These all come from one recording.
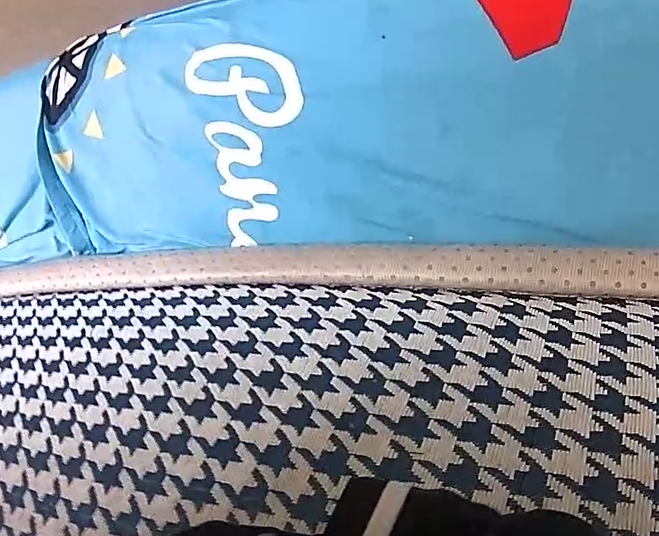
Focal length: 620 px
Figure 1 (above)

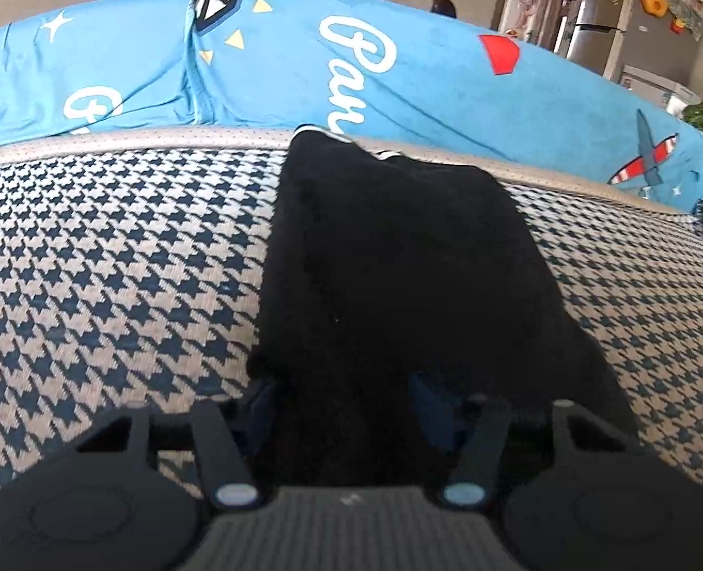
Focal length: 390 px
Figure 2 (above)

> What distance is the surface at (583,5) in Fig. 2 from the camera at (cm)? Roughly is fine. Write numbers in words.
one hundred sixty-nine centimetres
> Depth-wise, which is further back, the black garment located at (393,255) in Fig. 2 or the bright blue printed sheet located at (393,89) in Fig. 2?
the bright blue printed sheet
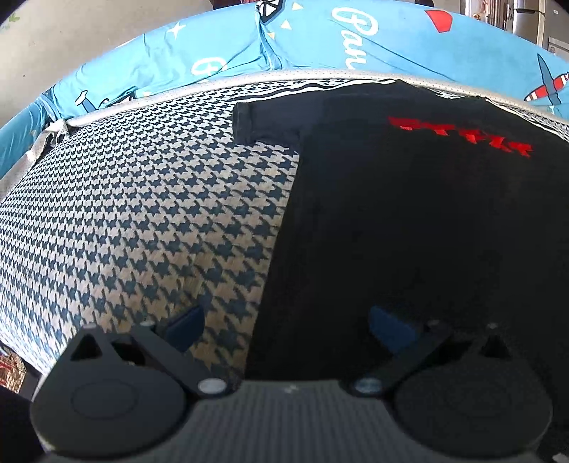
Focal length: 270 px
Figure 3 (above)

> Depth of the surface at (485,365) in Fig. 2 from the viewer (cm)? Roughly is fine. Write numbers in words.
seventeen centimetres
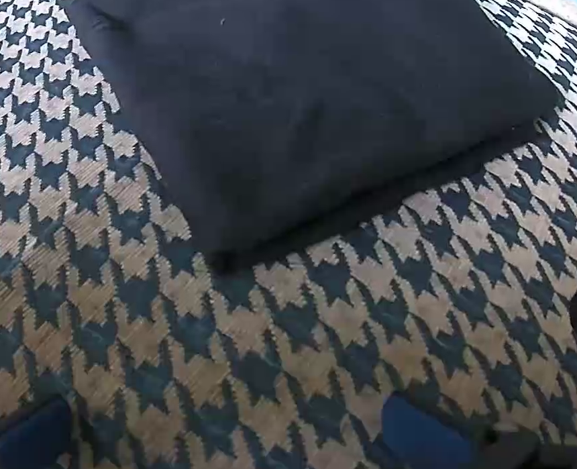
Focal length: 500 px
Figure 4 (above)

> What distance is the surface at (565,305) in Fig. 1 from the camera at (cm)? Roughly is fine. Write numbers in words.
thirty centimetres
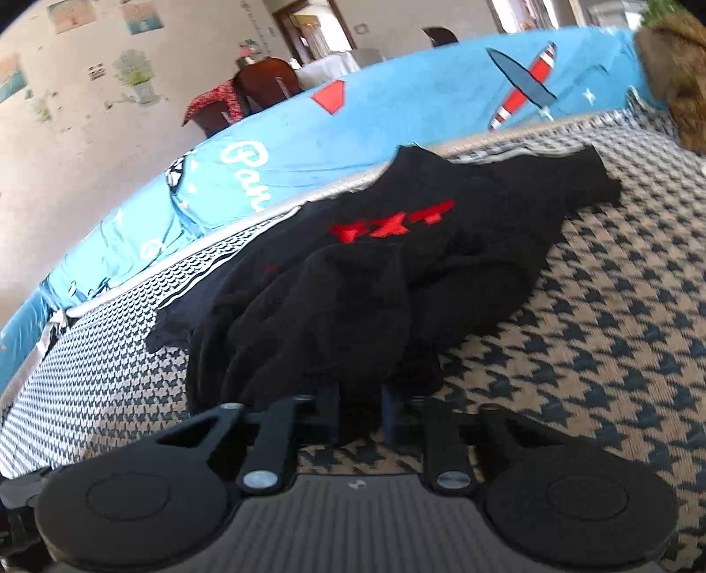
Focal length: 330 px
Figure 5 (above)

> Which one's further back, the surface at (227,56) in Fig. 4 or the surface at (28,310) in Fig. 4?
the surface at (227,56) in Fig. 4
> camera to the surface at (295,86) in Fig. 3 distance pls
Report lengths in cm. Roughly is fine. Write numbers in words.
thirty-eight centimetres
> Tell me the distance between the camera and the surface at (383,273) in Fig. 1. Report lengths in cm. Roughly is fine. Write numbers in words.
thirty-four centimetres
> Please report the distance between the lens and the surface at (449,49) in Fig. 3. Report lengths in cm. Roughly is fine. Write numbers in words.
thirty-four centimetres
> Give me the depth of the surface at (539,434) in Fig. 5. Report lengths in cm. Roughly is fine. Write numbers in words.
seven centimetres
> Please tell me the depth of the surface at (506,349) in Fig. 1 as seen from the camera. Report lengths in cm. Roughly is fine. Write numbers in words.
twenty-seven centimetres
